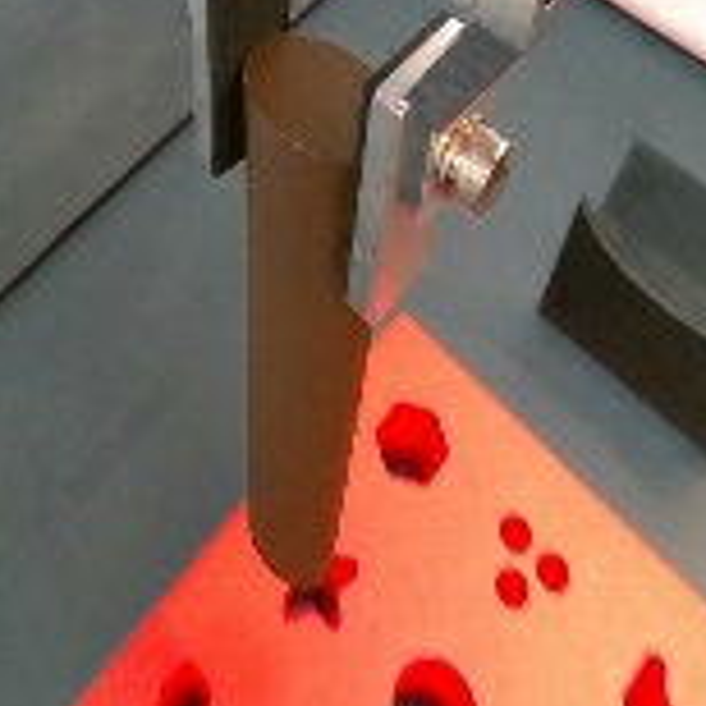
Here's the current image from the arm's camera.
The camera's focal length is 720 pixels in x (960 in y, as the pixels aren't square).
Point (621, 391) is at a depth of 44 centimetres.
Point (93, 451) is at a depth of 39 centimetres.
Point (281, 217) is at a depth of 15 centimetres.
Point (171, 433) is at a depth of 40 centimetres.
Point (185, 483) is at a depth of 39 centimetres.
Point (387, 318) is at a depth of 44 centimetres.
